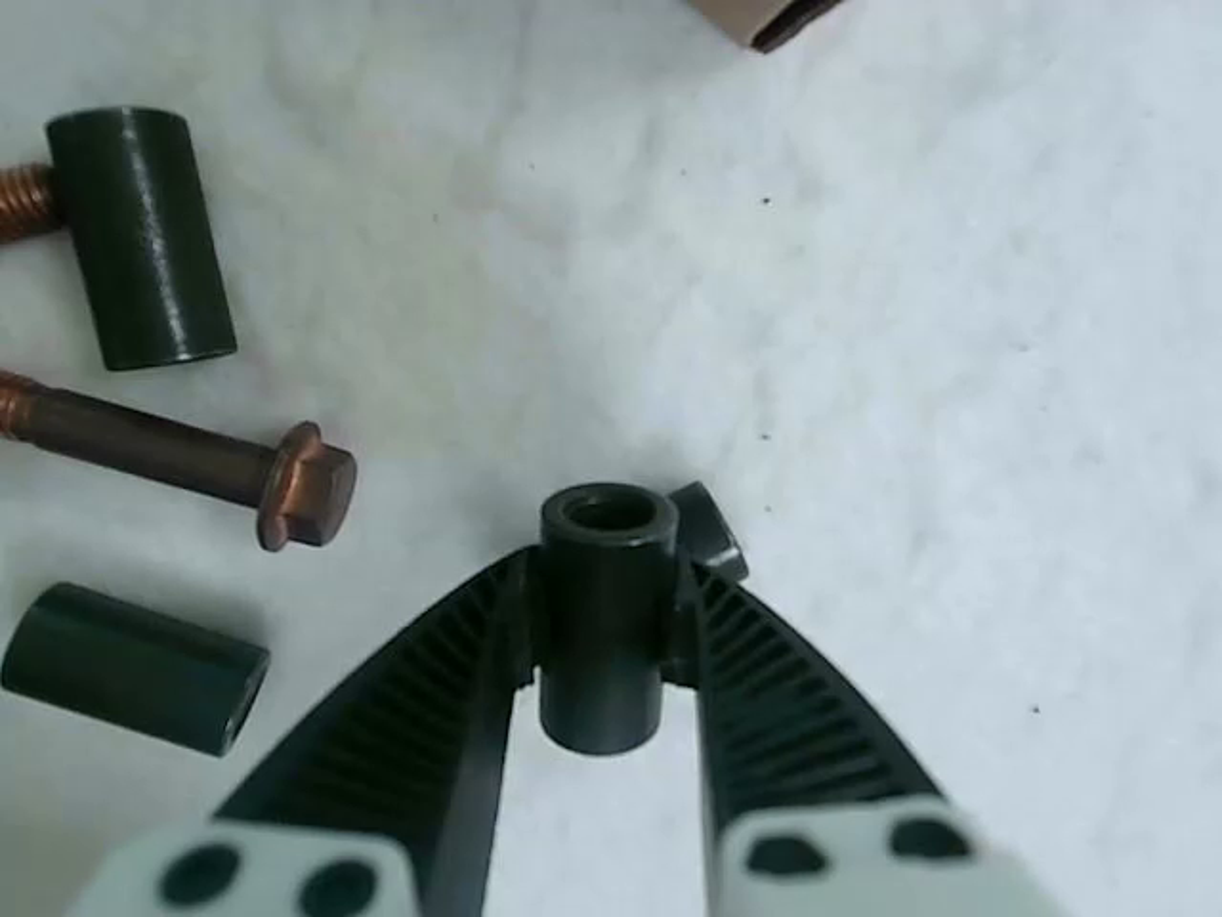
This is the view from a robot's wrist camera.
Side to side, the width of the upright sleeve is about 0.7 inches.
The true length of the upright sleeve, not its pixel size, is 1.6 inches.
